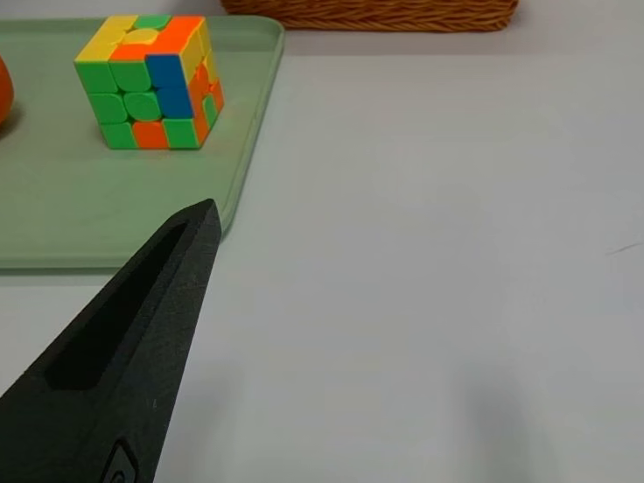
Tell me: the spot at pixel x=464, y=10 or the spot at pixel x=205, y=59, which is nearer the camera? the spot at pixel x=205, y=59
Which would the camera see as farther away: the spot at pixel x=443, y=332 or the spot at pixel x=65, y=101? the spot at pixel x=65, y=101
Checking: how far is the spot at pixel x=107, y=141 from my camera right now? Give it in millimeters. 339 mm
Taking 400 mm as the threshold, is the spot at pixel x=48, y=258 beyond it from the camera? nope
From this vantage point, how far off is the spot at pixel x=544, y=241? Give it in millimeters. 262 mm
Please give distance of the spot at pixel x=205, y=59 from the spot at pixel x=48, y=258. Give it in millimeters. 140 mm
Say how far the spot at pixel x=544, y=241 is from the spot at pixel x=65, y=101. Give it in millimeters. 315 mm
